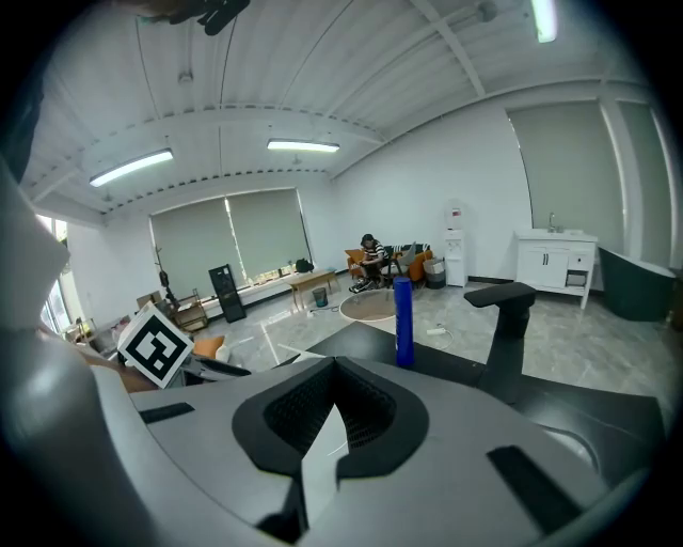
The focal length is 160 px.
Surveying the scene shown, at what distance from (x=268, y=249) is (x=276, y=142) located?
2.231m

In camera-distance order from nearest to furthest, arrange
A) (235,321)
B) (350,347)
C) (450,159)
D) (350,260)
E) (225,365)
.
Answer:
(225,365) < (350,347) < (450,159) < (235,321) < (350,260)

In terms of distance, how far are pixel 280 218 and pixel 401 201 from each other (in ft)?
8.616

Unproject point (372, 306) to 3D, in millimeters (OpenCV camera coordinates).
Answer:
(339, 289, 1580)

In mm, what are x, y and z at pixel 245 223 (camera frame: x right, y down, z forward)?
(-1998, -1149, 3069)

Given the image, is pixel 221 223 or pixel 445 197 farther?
pixel 221 223

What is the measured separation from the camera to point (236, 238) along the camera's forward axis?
3001 millimetres

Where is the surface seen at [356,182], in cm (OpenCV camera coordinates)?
(41.2, -222.0, 340.9)

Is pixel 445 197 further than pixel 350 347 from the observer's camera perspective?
Yes

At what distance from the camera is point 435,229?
2.418 meters

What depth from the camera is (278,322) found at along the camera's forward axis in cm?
226.2

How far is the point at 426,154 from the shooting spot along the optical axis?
2.067 m

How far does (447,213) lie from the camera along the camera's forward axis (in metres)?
2.010

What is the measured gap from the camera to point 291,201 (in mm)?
3518

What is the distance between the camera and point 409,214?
2.717 m

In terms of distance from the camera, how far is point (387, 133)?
2.239 m

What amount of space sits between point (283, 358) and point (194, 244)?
2.959m

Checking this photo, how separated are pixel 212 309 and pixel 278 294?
141.1cm

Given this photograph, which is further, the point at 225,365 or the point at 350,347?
the point at 350,347

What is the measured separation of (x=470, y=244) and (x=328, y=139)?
2.943m

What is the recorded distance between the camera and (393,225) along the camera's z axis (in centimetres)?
307.0

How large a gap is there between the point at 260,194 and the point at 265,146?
120.7 cm

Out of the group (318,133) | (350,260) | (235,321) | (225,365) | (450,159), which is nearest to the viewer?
(225,365)
